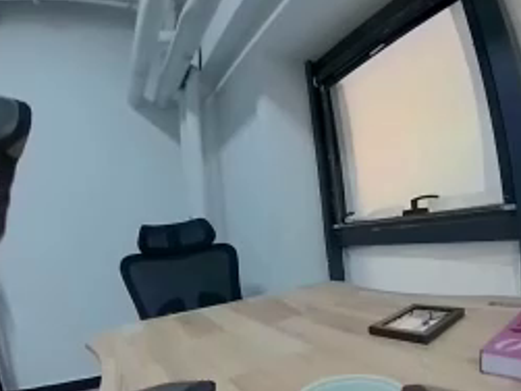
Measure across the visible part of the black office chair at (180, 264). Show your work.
Real size ≈ 50.5 cm
Opposite edges: (123, 276), (235, 254)
Size in pixels = √((235 − 123)² + (276 − 254)²) = 114 px
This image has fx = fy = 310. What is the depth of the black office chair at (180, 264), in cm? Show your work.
Depth = focal length × real size / size in pixels = 310 × 50.5 / 114 = 137.3 cm
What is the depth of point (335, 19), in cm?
117.5
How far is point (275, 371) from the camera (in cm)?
42.8
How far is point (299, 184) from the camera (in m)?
1.45
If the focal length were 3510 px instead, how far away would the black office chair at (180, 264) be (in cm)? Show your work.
Depth = focal length × real size / size in pixels = 3510 × 50.5 / 114 = 1554.9 cm
